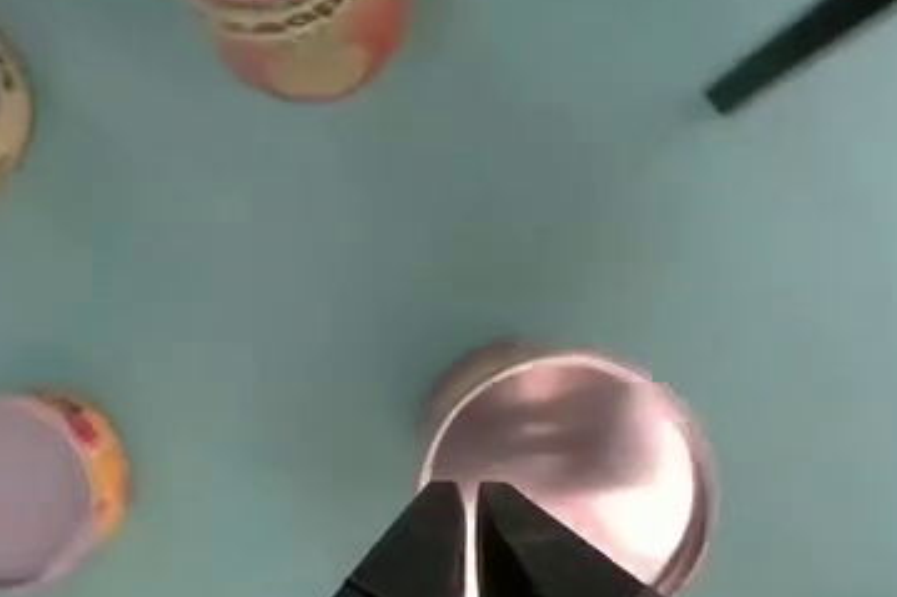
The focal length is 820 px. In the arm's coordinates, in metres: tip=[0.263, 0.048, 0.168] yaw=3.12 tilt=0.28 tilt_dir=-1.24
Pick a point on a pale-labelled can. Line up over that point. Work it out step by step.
Pale-labelled can: pixel (16, 468)
Going straight down, the gripper lands at: (488, 439)
Gap right in the picture ≈ -0.148 m
Gap up in the picture ≈ -0.021 m
Picture right, in the arm's axes = (cos(yaw), sin(yaw)) = (cos(3.12), sin(3.12)) = (-1.000, 0.022)
Picture up, in the arm's axes = (-sin(yaw), cos(yaw)) = (-0.022, -1.000)
Move = gap right · picture right + gap up · picture up = -0.148 · (-1.000, 0.022) + (-0.021) · (-0.022, -1.000) = (0.148, 0.018) m
Goal = tip + move = (0.263, 0.048) + (0.148, 0.018) = (0.411, 0.066) m
Distance to move = √(0.148² + 0.018²) = 0.149 m
Already lined up (within 0.02 m)? 0.149 ≥ 0.02, so no
